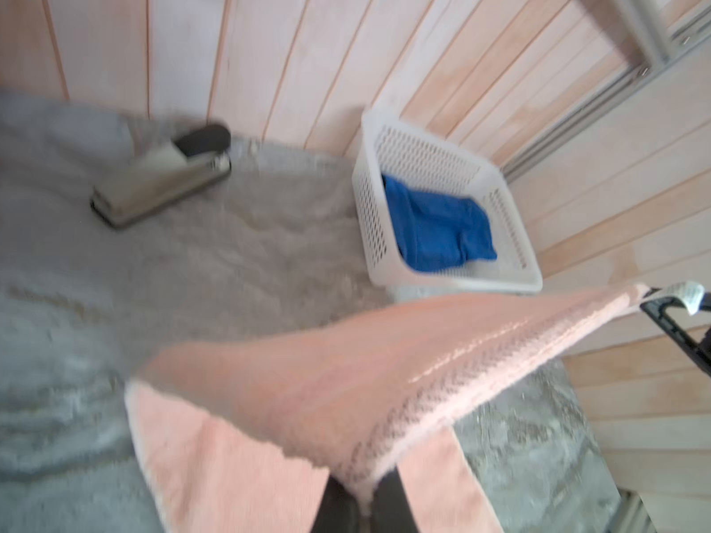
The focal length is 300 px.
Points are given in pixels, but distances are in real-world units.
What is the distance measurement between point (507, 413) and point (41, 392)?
587 mm

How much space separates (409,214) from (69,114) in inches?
17.48

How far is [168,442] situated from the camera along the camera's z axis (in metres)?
0.261

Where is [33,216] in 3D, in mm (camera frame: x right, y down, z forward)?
(-289, -43, 279)

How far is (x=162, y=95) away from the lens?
36.4 centimetres

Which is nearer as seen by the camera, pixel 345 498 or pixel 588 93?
pixel 345 498

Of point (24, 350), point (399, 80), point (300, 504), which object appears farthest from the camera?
point (399, 80)

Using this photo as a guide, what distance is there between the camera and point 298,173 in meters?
0.465

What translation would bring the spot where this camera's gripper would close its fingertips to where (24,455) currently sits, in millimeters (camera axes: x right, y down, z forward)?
(-242, 75, 127)

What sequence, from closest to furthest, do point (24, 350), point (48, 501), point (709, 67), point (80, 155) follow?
point (48, 501), point (24, 350), point (80, 155), point (709, 67)

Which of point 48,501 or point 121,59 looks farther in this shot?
point 121,59

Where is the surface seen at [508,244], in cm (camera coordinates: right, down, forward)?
(30.0, -4.0, 57.5)

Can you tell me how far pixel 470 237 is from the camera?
1.929 ft

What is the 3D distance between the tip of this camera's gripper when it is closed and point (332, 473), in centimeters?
2.3

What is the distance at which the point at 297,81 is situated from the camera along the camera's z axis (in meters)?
0.403

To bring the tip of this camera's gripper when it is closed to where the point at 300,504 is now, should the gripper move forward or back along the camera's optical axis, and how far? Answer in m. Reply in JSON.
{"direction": "forward", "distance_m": 0.199}

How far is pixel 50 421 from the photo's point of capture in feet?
0.766

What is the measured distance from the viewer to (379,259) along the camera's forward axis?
15.90 inches

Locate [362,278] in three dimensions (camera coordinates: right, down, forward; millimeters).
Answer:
(12, 17, 449)

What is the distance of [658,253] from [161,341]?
84.5cm

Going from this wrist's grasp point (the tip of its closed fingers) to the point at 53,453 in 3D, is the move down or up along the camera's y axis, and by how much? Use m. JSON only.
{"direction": "down", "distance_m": 0.078}

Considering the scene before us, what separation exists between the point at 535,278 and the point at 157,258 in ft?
1.881

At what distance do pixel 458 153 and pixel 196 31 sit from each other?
43.4 cm

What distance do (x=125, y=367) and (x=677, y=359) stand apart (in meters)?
0.887

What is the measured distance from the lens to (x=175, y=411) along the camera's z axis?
27.2 centimetres

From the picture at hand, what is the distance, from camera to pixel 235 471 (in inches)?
10.88

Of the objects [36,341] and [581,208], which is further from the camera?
[581,208]
